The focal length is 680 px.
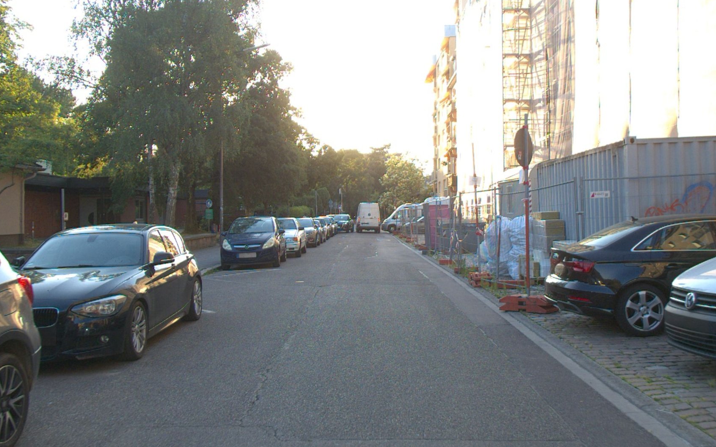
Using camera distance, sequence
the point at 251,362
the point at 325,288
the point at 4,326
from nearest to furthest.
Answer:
1. the point at 4,326
2. the point at 251,362
3. the point at 325,288

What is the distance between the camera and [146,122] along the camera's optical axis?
25.6 meters

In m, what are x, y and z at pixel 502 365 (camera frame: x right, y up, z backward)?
(1.48, -1.39, -6.99)

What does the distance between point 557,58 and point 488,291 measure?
1636 centimetres

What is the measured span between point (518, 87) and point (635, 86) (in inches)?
486

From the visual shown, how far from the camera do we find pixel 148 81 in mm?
26994

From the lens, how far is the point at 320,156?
72.9 m

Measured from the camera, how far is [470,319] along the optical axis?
10047 mm

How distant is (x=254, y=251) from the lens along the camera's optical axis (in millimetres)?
19623

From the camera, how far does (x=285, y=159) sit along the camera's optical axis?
45388 millimetres

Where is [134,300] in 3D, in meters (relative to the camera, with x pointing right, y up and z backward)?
(-2.31, -0.75, -7.16)

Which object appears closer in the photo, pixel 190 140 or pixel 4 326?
pixel 4 326

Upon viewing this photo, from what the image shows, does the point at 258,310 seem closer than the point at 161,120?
Yes

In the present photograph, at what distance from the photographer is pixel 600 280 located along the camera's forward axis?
8382mm

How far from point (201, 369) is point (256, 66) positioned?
40595 millimetres

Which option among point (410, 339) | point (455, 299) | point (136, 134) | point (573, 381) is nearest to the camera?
point (573, 381)

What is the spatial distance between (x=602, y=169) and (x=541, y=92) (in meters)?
18.2

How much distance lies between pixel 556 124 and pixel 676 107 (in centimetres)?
1022

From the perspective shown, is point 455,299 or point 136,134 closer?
point 455,299

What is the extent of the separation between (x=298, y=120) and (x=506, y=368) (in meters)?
67.6

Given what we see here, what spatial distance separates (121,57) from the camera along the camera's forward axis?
2616 centimetres

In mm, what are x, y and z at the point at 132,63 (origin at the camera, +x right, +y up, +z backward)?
(-8746, 5923, -26766)

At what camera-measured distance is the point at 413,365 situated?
697 centimetres
